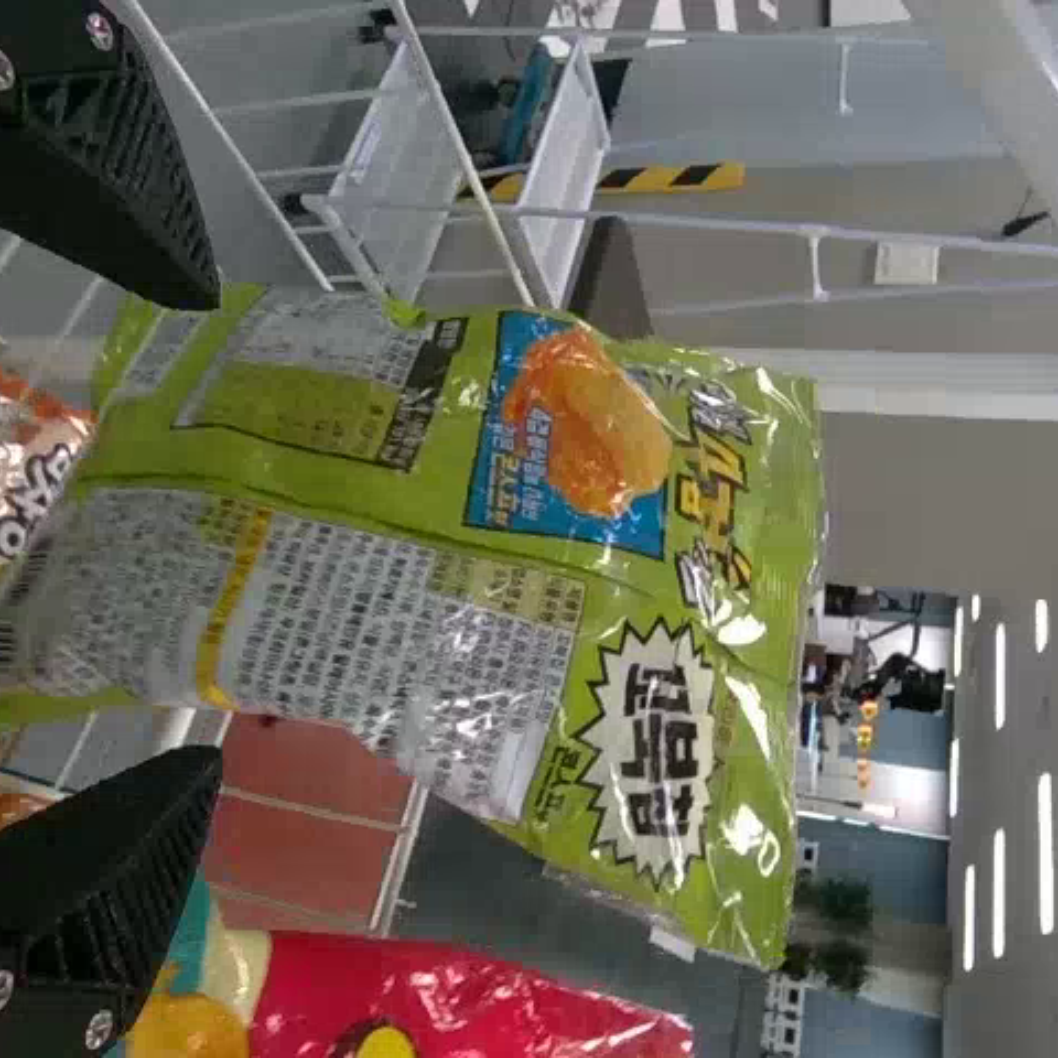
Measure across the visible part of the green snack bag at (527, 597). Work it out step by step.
True size ≈ 19.2 cm
Endpoints: (77, 466), (799, 677)
Size in pixels = sqrt((799 - 77)^2 + (677 - 466)^2) = 752 px
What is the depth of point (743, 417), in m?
0.235
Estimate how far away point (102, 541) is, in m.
0.204
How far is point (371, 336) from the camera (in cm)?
22.6
